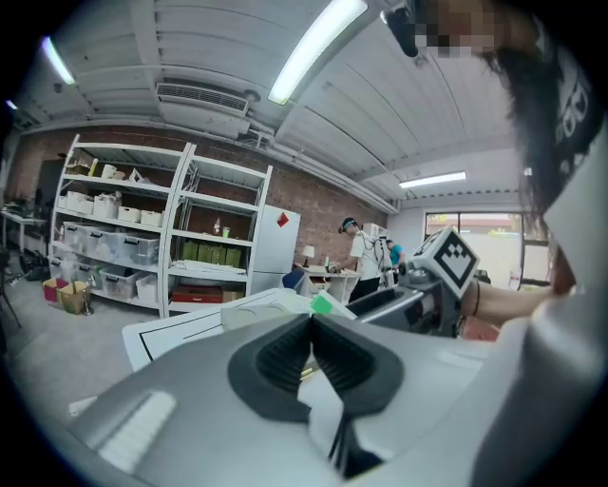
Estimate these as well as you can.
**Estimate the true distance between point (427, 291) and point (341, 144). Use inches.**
105.6 in

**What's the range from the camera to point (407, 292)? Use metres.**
0.158 m

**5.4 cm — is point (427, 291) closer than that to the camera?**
no

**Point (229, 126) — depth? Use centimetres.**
154.9 cm

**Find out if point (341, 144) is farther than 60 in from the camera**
yes

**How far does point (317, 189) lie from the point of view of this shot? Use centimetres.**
278.6 cm

